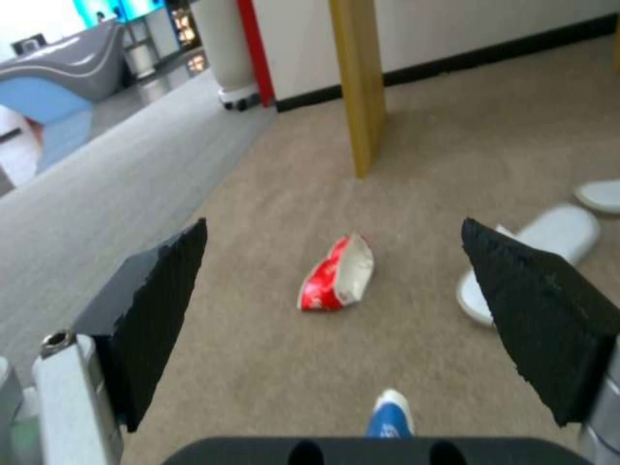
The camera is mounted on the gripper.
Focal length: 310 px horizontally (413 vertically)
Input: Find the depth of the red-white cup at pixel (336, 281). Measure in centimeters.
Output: Around 60.9 centimeters
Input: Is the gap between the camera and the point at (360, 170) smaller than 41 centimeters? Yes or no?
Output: No
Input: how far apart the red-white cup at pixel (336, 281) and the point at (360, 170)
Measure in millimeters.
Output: Around 419 millimeters
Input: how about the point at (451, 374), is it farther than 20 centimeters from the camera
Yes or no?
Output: Yes
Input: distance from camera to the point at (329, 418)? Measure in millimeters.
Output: Around 460 millimeters
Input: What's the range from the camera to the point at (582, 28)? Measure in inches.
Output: Around 45.7 inches
